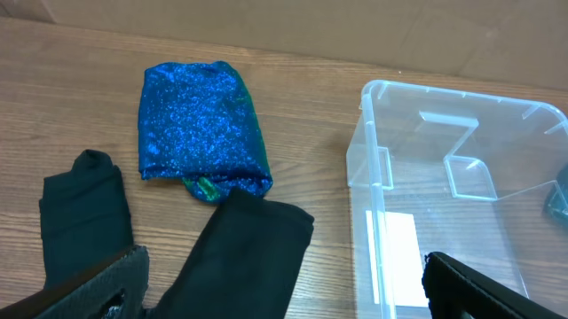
(1) How far must the end effector move forward until its tips are level with the black garment located at 83,206? Use a full sentence.
Solution: For the fingertips to be even with the black garment located at 83,206, the arm must advance 21.5cm.
(2) What distance is the sparkly blue garment located at 200,137 from the camera at? Use a full sentence.
Solution: Measured from the camera, the sparkly blue garment located at 200,137 is 38.8cm away.
(3) Which way must you shift to be aligned with the black garment located at 83,206: left or right? Use a full sentence.
Solution: For alignment with the black garment located at 83,206, the direction of travel is left.
(4) Align with the sparkly blue garment located at 200,137: left or right? Use a full sentence.
Solution: The side of the gripper that the sparkly blue garment located at 200,137 is on is the left.
